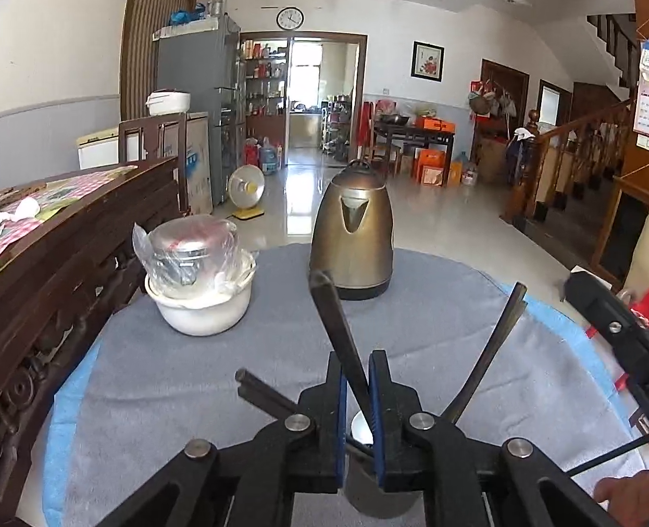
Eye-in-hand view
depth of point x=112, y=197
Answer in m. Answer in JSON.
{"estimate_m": 0.51}
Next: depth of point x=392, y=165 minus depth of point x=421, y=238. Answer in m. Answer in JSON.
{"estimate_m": 1.89}
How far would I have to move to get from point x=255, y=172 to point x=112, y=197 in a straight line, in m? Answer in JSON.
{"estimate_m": 2.10}
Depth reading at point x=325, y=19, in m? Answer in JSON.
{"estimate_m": 3.44}
